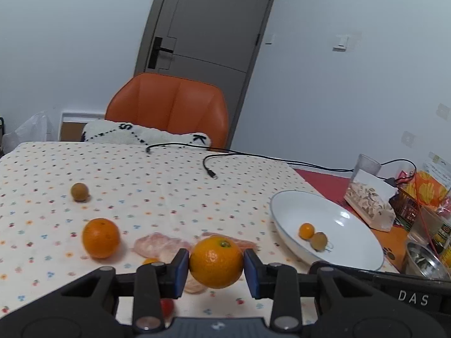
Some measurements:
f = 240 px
Query: If this photo were printed mirror-reversed across a two-page spread, which page would the white plate at [353, 245] be on, left or right?
A. right
B. left
Result: B
Query: Stitching this image onto the left end of a panorama, would the small brown fruit at [80, 190] sit nearer the stitch line than the far edge?
A. no
B. yes
Result: A
